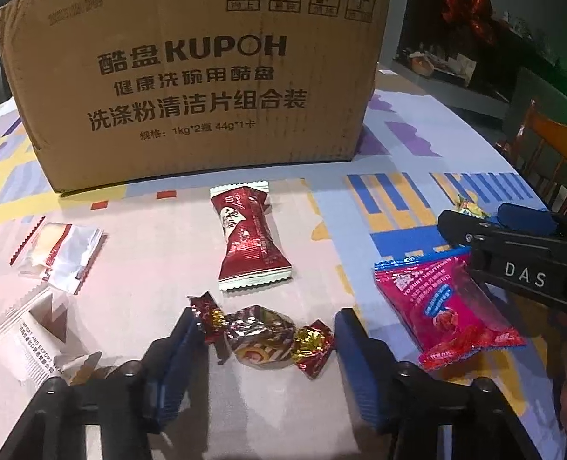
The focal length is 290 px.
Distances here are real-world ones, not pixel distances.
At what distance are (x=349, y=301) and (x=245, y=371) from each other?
5.9 centimetres

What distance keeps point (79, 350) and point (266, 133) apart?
0.163m

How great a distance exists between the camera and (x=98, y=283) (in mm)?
127

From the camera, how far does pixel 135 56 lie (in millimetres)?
114

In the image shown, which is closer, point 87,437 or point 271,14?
point 87,437

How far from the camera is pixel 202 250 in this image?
0.484 ft

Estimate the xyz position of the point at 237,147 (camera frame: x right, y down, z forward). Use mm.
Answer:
(-29, -53, 179)

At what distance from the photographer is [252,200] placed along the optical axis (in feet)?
0.491

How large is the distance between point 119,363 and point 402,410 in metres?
0.112

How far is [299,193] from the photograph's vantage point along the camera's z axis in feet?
0.599

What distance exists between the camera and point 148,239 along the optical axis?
0.149 m

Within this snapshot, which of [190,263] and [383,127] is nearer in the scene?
[190,263]

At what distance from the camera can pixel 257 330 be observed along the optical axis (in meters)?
0.103

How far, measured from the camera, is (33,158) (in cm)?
20.1

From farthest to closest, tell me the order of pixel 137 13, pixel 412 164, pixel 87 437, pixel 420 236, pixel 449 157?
pixel 449 157 → pixel 412 164 → pixel 420 236 → pixel 137 13 → pixel 87 437

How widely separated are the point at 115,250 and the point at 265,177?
0.107m

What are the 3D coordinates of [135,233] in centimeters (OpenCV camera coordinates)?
(-8.6, 0.1, 15.1)
